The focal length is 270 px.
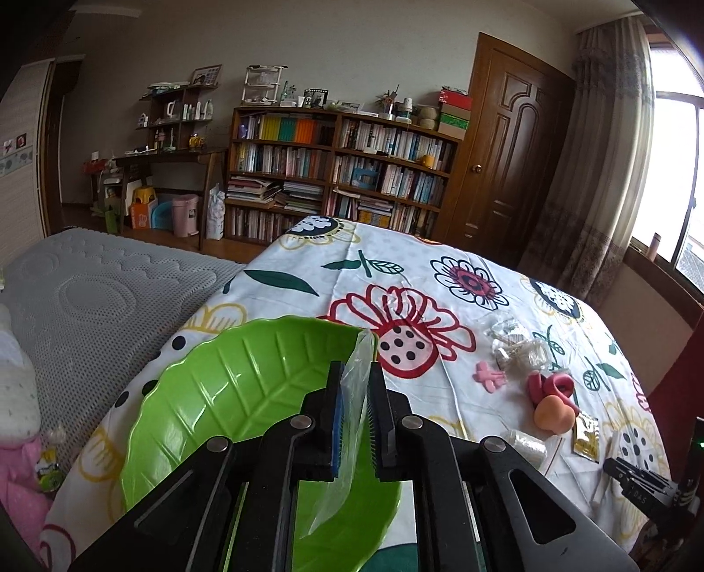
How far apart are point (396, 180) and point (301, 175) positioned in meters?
0.671

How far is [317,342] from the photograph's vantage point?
0.792ft

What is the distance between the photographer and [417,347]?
295 millimetres

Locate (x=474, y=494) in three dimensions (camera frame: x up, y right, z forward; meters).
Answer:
(-0.053, 0.033, 0.054)

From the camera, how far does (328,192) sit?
1.761 m

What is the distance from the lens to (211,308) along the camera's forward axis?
0.282 metres

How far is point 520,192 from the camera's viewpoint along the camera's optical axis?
171.6 centimetres

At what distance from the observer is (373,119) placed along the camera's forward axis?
1473 millimetres

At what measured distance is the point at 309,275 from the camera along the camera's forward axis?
373 millimetres

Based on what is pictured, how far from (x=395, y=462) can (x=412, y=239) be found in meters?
0.527

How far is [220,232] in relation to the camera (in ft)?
6.428

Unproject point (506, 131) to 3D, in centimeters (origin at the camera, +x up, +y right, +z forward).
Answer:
(124.0, 113.7, 148.8)

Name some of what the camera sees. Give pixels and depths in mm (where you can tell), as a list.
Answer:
- clear plastic bag (342, 477)
- grey mattress (88, 299)
- green leaf-shaped bowl (229, 396): 194 mm

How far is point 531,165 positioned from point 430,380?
2.169m

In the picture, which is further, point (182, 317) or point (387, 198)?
point (387, 198)

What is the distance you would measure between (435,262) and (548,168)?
195.1 centimetres

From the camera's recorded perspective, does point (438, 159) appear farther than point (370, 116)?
Yes

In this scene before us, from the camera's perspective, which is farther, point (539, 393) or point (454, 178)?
point (454, 178)
